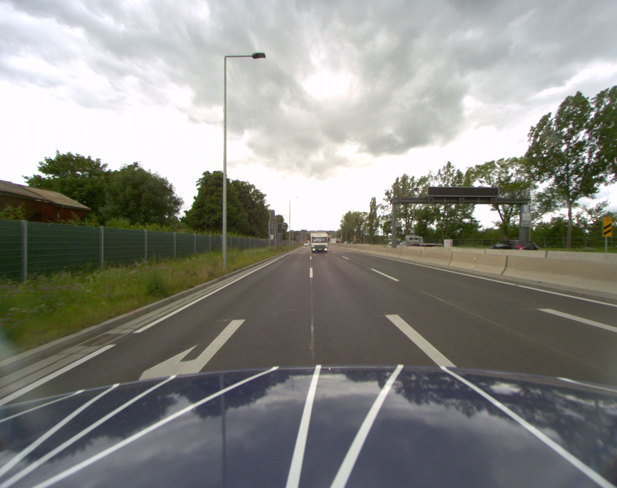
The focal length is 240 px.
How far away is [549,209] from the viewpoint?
109 ft

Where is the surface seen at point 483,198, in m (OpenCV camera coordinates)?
(18.24, -4.74, 24.37)

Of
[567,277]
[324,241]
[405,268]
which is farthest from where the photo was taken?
[324,241]

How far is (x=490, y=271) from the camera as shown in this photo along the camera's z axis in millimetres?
9442

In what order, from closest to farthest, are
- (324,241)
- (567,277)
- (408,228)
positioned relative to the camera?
1. (567,277)
2. (324,241)
3. (408,228)

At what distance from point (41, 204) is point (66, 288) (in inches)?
272

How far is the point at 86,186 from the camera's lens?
23.8m

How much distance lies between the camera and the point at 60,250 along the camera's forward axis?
27.4 feet

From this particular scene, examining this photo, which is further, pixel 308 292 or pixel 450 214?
pixel 450 214

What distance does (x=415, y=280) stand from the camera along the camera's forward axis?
992 centimetres

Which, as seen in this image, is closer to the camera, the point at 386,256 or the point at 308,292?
the point at 308,292

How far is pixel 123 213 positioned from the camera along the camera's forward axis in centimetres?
2345

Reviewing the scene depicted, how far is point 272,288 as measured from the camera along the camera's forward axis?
8984 mm

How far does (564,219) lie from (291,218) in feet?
143

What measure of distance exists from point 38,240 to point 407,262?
17.3 meters

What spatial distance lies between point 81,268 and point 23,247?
1933mm

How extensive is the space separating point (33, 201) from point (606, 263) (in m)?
21.4

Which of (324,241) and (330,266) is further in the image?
(324,241)

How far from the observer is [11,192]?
973cm

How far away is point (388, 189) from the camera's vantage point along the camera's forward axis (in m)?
70.2

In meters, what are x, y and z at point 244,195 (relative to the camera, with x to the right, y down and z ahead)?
(-12.35, -9.44, 47.48)

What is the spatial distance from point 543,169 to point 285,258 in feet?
113

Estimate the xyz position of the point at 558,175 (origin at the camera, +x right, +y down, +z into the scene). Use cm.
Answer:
(2792, -761, 2572)
